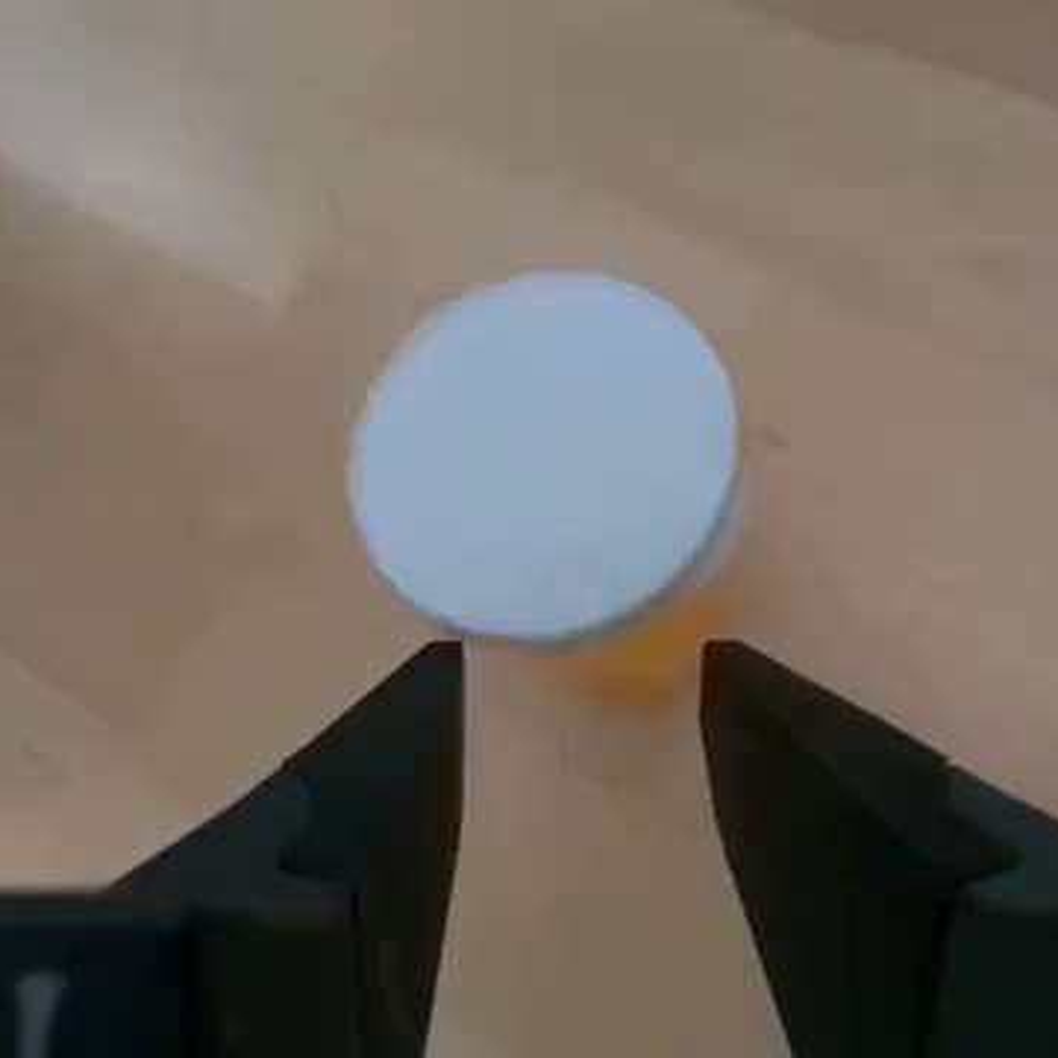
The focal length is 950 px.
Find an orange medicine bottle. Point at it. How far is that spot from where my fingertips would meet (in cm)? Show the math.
Where the fingertips would meet: at (608, 694), depth ~ 10.9 cm
Orange medicine bottle: at (548, 459), depth ~ 10.5 cm
Forward = object depth - fingertip depth = 10.5 - 10.9 = -0.4 cm
Right of the fingertips ~ -0.7 cm
Down from the fingertips ~ -2.6 cm
Distance = sqrt(forward**2 + right**2 + down**2) = sqrt((-0.4)**2 + (-0.7)**2 + (-2.6)**2) = 2.7 cm
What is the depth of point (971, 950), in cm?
5.4
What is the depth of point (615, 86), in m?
0.19
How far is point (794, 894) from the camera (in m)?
0.08
